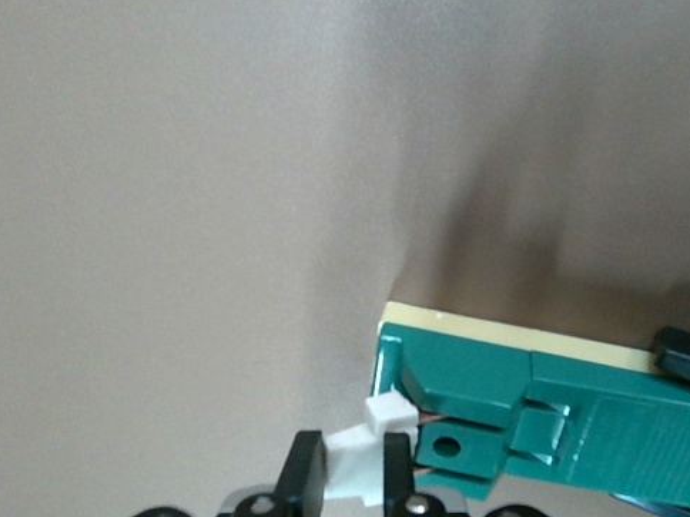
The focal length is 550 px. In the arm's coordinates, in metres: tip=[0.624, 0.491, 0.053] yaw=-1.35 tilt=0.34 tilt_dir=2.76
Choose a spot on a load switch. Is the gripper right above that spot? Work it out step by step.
Load switch: pixel (595, 425)
Where the gripper would land: (348, 470)
Error right in the image ≈ 0.075 m
Error up in the image ≈ 0.002 m
Image right, in the arm's axes = (cos(yaw), sin(yaw)) = (cos(-1.35), sin(-1.35)) = (0.219, -0.976)
Image up, in the arm's axes = (-sin(yaw), cos(yaw)) = (0.976, 0.219)
Move = error right * image right + error up * image up = 0.075 * (0.219, -0.976) + 0.002 * (0.976, 0.219) = (0.018, -0.073) m
New position = tip + move = (0.624, 0.491) + (0.018, -0.073) = (0.642, 0.418) m
Distance to move = sqrt(0.018^2 + (-0.073)^2) = 0.075 m
Lined up (within 0.02 m)? 0.075 >= 0.02, so no
